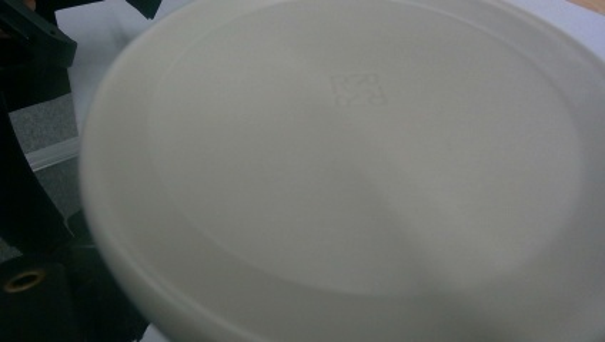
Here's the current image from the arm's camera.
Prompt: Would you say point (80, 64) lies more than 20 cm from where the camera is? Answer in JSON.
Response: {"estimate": true}

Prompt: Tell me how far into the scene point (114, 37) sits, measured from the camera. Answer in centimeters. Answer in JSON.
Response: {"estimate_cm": 32}

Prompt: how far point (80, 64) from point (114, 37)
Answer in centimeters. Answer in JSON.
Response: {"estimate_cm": 5}

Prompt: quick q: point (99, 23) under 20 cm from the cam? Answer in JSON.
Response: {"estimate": false}

